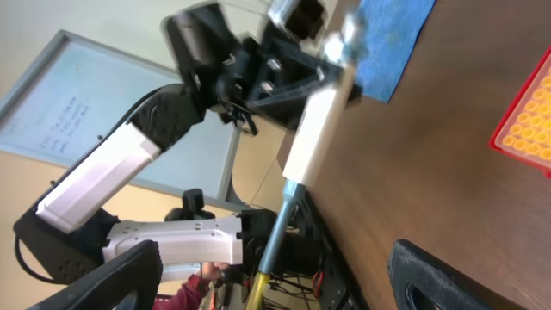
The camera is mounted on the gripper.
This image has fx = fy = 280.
Question: How much farther away does the cloth at (392, 39) sit than the pipette at (314, 129) in centimetres? Digits only.
Answer: 28.9

Question: Please report the distance between the lens and the tip box at (529, 121). (in centimetres) Digits only.
Answer: 20.0

Question: Determine whether the spot at (460, 285) is positioned at a distance of less than 4 centimeters from the camera. (yes/no)
Answer: no

Question: Find the distance between the spot at (337, 217) and the camera. (in centimetres) Digits only.
Answer: 52.7

Question: How far into the scene is the spot at (300, 245), counting from the camera in centimetres? Digits only.
Answer: 41.8

Question: Looking from the camera, how much further away is the spot at (85, 104) than the spot at (326, 83) in centimetres? Digits only.
Answer: 126.4

Question: What is the Euclidean distance between the pipette at (314, 129) and the tip box at (529, 121) in centimetres? Digits only.
Answer: 15.2

